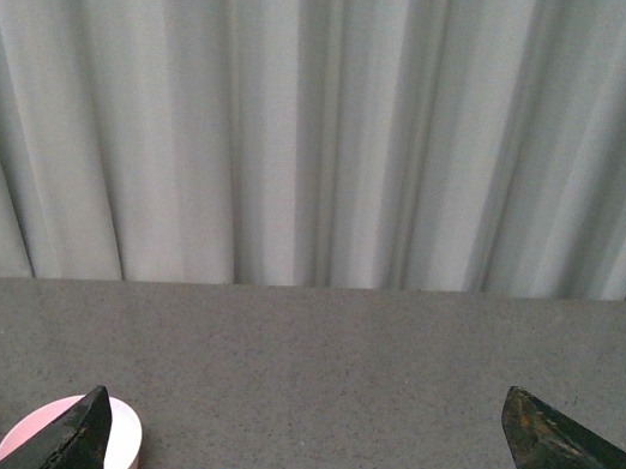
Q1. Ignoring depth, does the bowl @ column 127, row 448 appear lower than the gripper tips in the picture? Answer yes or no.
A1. Yes

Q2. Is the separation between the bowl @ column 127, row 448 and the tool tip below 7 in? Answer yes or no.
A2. No

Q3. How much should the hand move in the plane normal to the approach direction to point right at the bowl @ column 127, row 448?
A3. Left 5.0 in / down 10.5 in

